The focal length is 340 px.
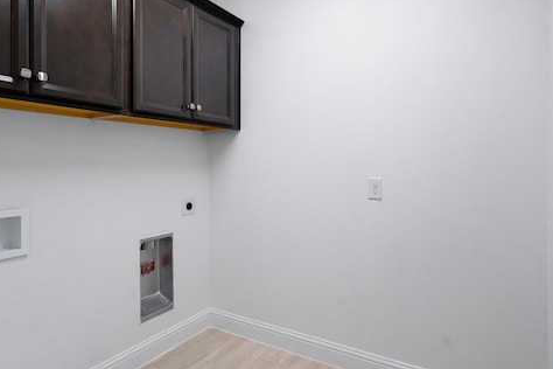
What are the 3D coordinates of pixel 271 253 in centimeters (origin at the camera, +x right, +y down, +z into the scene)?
(-3, 48, 236)

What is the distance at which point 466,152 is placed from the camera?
1.69m

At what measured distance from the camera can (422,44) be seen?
1.77 meters

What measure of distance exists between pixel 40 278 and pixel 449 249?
6.70ft

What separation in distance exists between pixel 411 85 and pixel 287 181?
3.14ft

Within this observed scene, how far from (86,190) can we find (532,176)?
2.25m

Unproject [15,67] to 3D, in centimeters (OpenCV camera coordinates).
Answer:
(-97, -44, 129)

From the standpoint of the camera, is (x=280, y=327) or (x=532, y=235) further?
(x=280, y=327)

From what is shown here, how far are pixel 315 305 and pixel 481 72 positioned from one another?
164 centimetres

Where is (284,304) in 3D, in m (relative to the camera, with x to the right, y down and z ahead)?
(0.06, 0.81, 2.33)

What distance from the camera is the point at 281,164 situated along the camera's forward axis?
2.28m

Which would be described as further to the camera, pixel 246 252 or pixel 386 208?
pixel 246 252

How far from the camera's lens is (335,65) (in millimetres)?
2040

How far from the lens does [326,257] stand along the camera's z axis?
7.02 feet

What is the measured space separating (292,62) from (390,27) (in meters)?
0.65

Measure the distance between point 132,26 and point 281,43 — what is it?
3.10 ft

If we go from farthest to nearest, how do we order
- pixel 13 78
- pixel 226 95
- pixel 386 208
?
pixel 226 95 → pixel 386 208 → pixel 13 78

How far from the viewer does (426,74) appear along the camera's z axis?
69.7 inches

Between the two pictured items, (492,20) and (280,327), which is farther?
(280,327)

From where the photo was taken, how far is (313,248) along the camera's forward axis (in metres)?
2.19

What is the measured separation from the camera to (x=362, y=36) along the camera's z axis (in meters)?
1.94

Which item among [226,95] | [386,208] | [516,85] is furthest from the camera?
[226,95]

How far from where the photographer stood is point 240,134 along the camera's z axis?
8.03 ft
